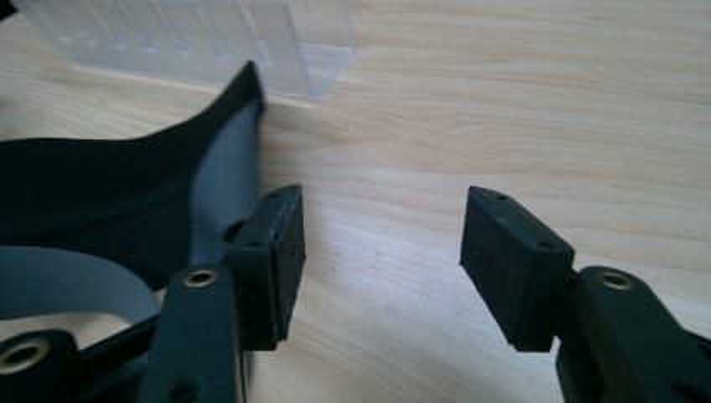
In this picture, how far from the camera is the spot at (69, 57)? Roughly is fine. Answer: around 348 mm
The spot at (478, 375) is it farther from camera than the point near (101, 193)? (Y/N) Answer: N
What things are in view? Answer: I can see my two gripper fingers, a curved black and grey item, a clear slotted plastic piece and a wood-grain surface.
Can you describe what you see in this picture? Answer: My open black gripper is over a pale wood-grain surface, with a curved black and grey item on the left and a clear plastic piece with slots behind it.
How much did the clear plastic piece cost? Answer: I can't tell its price from a photo.
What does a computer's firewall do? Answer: It filters network traffic.
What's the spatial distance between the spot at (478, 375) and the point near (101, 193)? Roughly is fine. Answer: around 231 mm
